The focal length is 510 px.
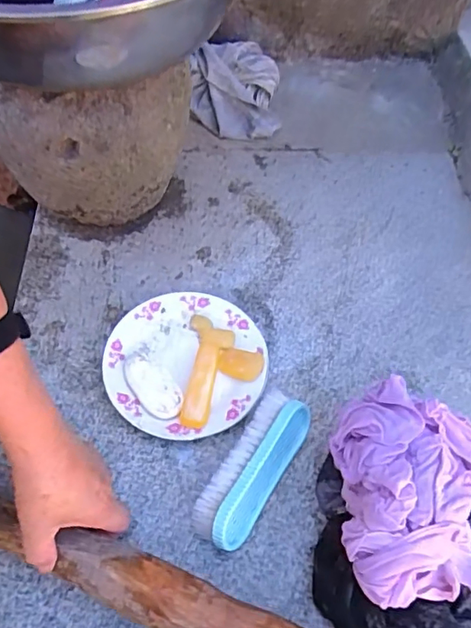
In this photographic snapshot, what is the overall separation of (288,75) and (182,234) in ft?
1.211

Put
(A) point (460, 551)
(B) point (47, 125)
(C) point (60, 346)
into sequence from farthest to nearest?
(C) point (60, 346), (B) point (47, 125), (A) point (460, 551)

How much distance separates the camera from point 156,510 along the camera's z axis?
0.486 m

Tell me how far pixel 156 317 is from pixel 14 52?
29.3 centimetres

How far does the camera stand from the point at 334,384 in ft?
1.872

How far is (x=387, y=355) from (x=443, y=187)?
1.028 ft

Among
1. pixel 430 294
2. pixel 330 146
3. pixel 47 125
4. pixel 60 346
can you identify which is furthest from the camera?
pixel 330 146

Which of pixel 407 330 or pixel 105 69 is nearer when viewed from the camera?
pixel 105 69

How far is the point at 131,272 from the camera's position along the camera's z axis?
25.09 inches

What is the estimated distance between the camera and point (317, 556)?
1.478 feet

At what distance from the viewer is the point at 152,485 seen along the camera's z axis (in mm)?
498

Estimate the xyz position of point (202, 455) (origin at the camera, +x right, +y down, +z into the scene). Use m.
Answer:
(-0.034, 0.143, 0.516)

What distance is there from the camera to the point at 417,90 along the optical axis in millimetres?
878

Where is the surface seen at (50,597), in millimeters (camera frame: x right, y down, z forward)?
(-162, 247, 441)

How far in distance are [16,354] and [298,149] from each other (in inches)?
21.79

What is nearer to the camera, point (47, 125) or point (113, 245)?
point (47, 125)

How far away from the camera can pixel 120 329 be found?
0.574 metres

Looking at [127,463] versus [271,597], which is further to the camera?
[127,463]

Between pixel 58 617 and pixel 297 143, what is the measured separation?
667mm

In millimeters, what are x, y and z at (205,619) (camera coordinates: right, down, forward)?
(-23, 233, 390)

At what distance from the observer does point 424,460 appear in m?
0.396

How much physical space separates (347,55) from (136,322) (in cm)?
62.1

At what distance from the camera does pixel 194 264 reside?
649mm
